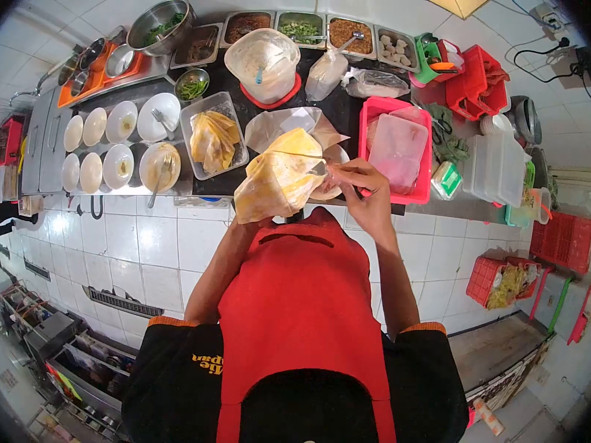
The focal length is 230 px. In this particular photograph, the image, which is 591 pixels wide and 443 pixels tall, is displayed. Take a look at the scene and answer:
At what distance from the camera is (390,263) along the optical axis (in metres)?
0.376

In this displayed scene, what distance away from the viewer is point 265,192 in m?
0.366

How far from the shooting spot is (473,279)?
5.518ft

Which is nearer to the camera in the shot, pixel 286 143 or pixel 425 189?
pixel 286 143

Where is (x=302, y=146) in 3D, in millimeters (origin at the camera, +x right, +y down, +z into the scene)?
(11, -122, 356)

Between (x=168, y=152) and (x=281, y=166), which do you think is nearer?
(x=281, y=166)

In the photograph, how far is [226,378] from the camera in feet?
0.642

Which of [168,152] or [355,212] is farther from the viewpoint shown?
[168,152]

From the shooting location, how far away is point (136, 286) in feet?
5.247

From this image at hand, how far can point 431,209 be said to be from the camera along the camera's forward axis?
2.360ft

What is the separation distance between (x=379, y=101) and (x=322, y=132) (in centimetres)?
19.9

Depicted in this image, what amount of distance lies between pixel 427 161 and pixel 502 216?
0.663 m

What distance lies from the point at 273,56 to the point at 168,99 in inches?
14.23

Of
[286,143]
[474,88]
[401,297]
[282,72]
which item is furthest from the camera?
[474,88]

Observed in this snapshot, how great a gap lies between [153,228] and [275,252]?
1597mm

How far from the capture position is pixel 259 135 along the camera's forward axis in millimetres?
621

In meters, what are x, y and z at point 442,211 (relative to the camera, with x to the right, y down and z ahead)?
(0.564, -0.040, 0.740)

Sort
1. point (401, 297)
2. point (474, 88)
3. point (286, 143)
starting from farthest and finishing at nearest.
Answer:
point (474, 88) > point (401, 297) > point (286, 143)

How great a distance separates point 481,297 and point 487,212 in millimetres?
1352

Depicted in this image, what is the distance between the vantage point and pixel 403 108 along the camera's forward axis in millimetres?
567

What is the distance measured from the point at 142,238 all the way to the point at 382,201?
6.140 feet

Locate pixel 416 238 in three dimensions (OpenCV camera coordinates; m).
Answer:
(0.986, 0.132, 1.671)

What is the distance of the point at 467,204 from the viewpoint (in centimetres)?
72.9
